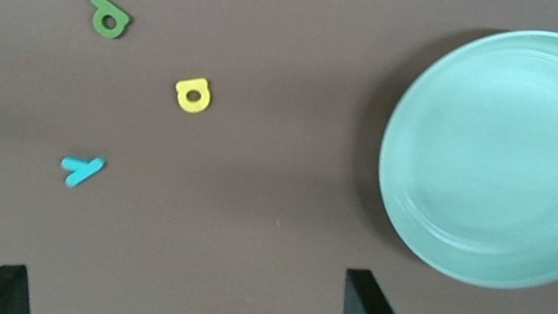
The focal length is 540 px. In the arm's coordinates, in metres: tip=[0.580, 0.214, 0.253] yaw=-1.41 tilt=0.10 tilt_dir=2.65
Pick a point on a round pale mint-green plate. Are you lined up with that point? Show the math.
Round pale mint-green plate: pixel (521, 149)
Going straight down, the gripper lands at: (229, 98)
Error right in the image ≈ 0.223 m
Error up in the image ≈ -0.040 m
Image right, in the arm's axes = (cos(yaw), sin(yaw)) = (cos(-1.41), sin(-1.41)) = (0.160, -0.987)
Image up, in the arm's axes = (-sin(yaw), cos(yaw)) = (0.987, 0.160)
Move = error right × image right + error up × image up = 0.223 × (0.160, -0.987) + (-0.040) × (0.987, 0.160) = (-0.004, -0.227) m
Target = tip + move = (0.580, 0.214) + (-0.004, -0.227) = (0.576, -0.013) m
Length of the move = √((-0.004)² + (-0.227)²) = 0.227 m
Lined up (within 0.02 m)? 0.227 ≥ 0.02, so no
